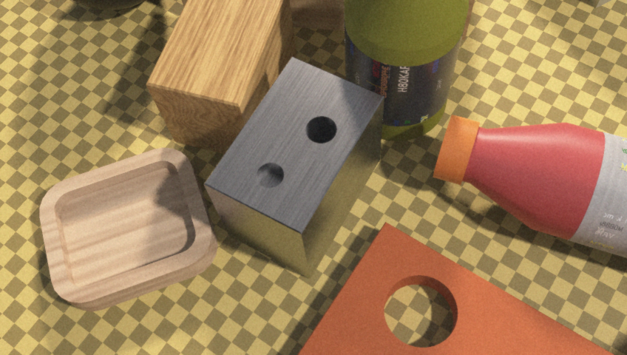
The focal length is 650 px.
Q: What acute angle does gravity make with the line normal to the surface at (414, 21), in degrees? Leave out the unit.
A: 58
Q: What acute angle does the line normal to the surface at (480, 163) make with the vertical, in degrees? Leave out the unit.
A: 45
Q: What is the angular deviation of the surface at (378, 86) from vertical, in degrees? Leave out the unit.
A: 0
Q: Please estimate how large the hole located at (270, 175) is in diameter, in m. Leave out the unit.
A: 0.011
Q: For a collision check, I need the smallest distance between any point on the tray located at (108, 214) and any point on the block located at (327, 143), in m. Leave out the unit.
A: 0.006
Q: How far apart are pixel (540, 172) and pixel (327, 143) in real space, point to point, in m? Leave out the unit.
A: 0.089
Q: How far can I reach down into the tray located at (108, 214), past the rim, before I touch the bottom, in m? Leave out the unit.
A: 0.008
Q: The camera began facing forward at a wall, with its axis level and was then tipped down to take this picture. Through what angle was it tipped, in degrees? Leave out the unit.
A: 64
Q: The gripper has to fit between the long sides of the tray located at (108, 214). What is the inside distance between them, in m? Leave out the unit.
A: 0.050
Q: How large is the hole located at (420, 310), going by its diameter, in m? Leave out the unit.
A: 0.031
